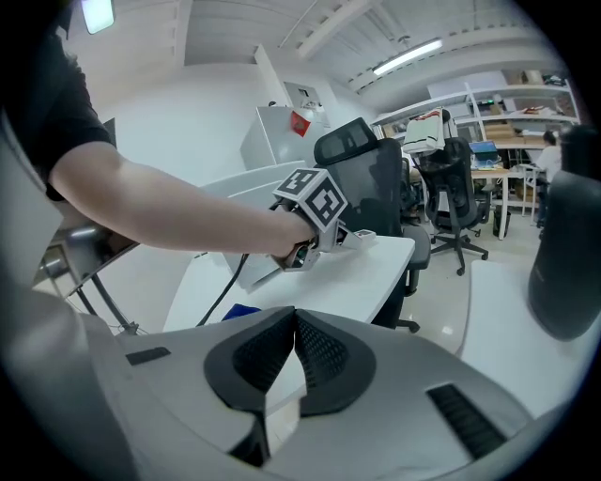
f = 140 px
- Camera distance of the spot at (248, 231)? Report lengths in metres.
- Close to 0.167 m.
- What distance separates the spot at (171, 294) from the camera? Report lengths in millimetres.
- Its depth is about 882 mm.
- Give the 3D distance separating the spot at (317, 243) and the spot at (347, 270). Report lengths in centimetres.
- approx 11.7 cm
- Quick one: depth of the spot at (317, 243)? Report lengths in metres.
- Its depth is about 0.212 m.
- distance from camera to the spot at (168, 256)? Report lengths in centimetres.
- The depth is 88.1 cm.
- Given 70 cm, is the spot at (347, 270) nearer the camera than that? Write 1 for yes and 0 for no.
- 1
